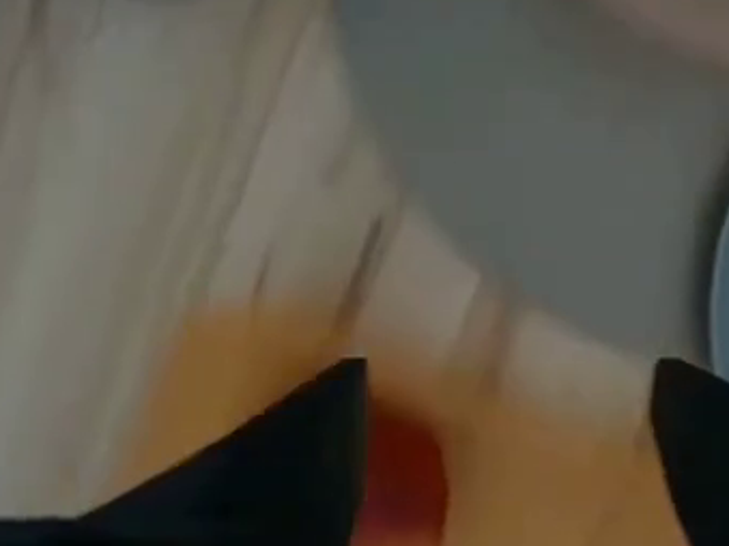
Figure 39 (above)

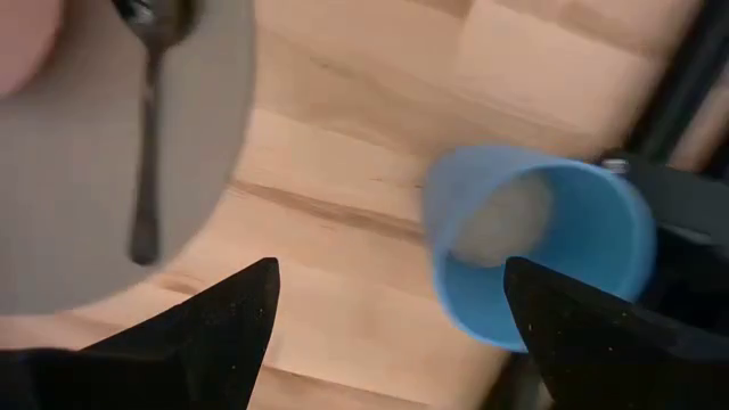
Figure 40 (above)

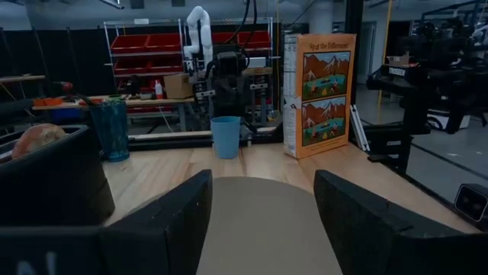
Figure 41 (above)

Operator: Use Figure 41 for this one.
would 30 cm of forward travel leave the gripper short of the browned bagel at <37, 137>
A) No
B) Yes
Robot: A
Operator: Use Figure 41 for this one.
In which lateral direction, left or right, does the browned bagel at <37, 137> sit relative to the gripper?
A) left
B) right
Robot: A
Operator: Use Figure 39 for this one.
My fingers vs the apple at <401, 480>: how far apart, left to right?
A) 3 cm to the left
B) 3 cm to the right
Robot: A
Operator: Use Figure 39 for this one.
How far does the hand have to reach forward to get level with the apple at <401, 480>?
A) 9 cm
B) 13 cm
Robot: B
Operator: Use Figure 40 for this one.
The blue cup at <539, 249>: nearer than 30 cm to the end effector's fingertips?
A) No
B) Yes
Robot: B
